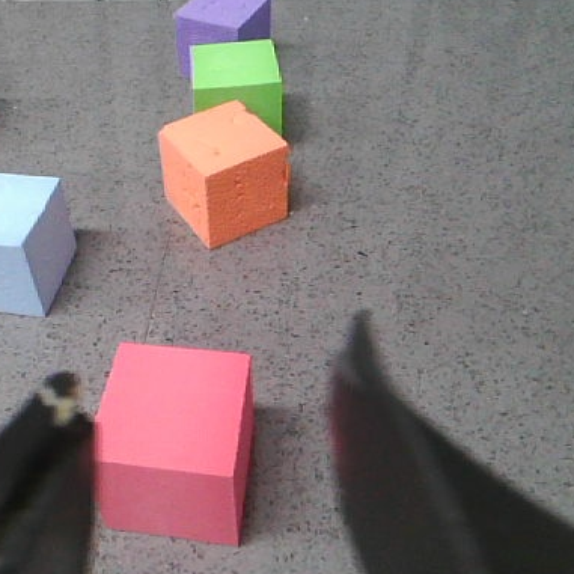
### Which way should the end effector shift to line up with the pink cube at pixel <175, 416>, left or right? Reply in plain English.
In this image, the pink cube at pixel <175, 416> sits on the gripper's left.

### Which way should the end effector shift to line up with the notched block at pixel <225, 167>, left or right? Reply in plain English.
In this image, the notched block at pixel <225, 167> sits on the gripper's right.

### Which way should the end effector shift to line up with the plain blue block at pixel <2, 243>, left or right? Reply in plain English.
In this image, the plain blue block at pixel <2, 243> sits on the gripper's left.

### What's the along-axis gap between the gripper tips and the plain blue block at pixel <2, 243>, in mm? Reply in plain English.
The approach depth from the fingertips to the plain blue block at pixel <2, 243> is about 276 mm.

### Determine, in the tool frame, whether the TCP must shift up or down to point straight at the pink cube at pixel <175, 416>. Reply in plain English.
To aim directly at the pink cube at pixel <175, 416>, the end effector must shift, in its own frame, down.

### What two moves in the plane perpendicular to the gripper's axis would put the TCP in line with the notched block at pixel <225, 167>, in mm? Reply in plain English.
Aligning the claw with the notched block at pixel <225, 167> in gripper coordinates takes 14 mm right and 54 mm down.

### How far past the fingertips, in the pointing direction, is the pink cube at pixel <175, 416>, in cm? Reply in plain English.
Depth-wise, along the approach, the pink cube at pixel <175, 416> lies in front of the fingers by 16.6 cm.

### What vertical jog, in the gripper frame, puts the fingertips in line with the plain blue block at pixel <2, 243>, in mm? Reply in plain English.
The TCP, moving up or down in the gripper's frame to center on the plain blue block at pixel <2, 243>, needs to go 84 mm down.

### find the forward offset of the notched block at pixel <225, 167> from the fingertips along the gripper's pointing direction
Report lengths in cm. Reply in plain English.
The forward offset of the notched block at pixel <225, 167> from the gripper's fingertips along the gripper's pointing direction is 32.2 cm.

